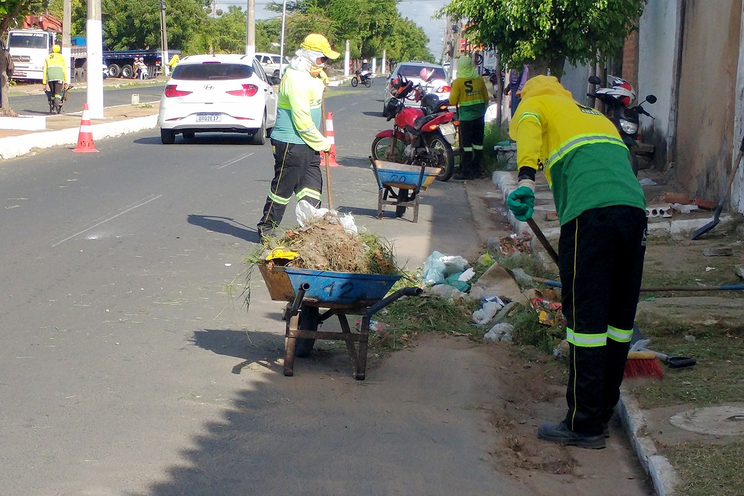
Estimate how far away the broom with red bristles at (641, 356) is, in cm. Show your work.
Edge pixels: (635, 328), (635, 377)
Real span: about 29.2 cm
Span in pixels = 377 - 328 = 49 px
Focal length: about 870 px
Depth = focal length * real span / span in pixels = 870 * 29.2 / 49 = 518.4 cm
